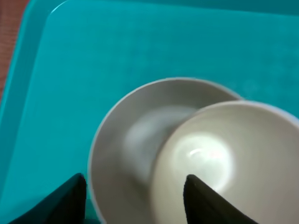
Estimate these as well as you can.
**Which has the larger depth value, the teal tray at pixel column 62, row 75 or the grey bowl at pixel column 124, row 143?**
The teal tray

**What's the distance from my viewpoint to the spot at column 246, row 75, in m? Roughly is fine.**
About 0.18 m

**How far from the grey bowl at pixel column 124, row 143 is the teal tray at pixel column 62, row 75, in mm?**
About 97 mm

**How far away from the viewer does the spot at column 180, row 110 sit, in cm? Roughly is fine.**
About 16 cm

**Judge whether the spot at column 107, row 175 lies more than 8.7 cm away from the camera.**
Yes

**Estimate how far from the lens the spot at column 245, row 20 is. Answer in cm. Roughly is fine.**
About 18 cm

